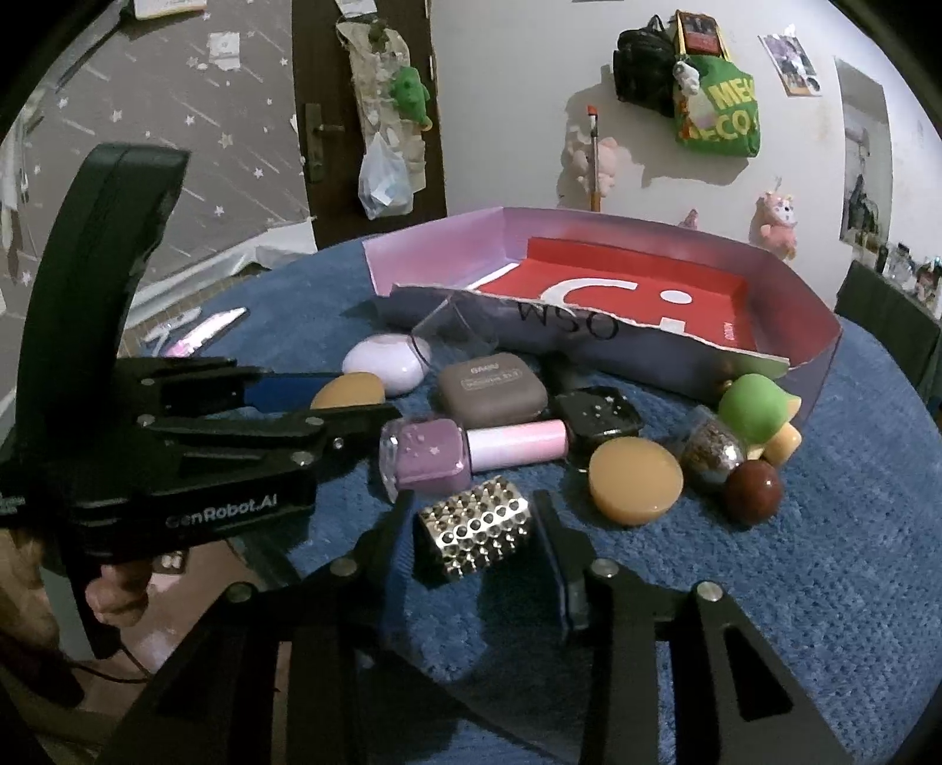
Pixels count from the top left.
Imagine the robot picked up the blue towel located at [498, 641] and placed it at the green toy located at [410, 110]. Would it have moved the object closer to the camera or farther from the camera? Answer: farther
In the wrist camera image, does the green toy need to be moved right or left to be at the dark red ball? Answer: right
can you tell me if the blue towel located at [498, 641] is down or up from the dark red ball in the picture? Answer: down
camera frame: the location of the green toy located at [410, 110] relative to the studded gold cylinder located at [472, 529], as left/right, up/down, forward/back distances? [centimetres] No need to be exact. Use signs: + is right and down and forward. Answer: (-22, -111, 85)
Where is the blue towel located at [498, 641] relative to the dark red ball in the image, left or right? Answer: left
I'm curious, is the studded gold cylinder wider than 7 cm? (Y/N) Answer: N
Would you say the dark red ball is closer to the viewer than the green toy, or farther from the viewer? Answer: closer
